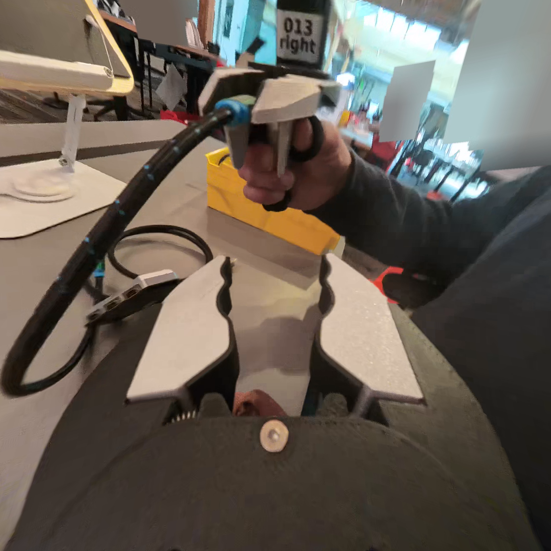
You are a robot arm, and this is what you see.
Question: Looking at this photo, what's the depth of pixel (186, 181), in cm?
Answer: 55.0 cm

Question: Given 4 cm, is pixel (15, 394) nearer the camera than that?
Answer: nope

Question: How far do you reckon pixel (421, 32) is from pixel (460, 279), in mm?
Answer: 6690 mm

